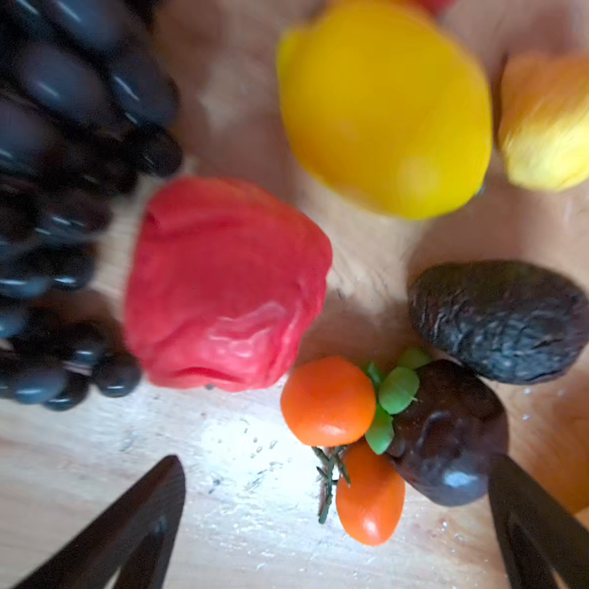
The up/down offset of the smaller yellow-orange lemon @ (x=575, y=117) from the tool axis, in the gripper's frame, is 0.084 m up.
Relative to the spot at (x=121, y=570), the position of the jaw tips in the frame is higher.
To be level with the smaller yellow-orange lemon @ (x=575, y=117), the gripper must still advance 0.078 m.
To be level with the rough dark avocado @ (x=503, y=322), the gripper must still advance 0.052 m.
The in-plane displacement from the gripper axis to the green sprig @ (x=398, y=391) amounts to 0.030 m right and 0.020 m down.
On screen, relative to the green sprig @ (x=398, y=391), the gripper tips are lower.
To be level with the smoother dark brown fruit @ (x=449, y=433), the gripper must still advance 0.034 m.
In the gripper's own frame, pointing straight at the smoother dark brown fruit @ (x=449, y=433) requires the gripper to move down.
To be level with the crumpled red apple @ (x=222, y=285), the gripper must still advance 0.026 m.
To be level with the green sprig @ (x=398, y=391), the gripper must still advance 0.051 m.
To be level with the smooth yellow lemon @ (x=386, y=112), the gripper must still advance 0.052 m.
